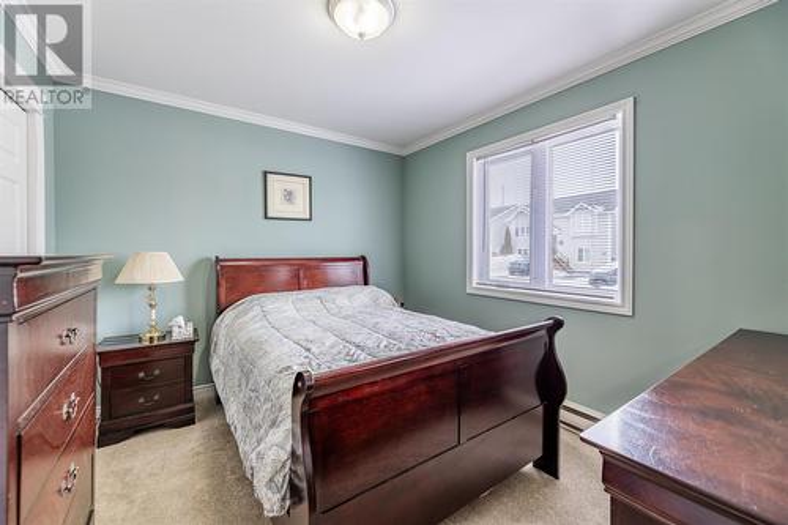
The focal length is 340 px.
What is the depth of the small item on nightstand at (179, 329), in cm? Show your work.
Opposite edges: (168, 327), (194, 327)
Actual span ≈ 19.5 cm
Span in pixels = 194 - 168 = 26 px
Depth = focal length * actual span / span in pixels = 340 * 19.5 / 26 = 255.0 cm
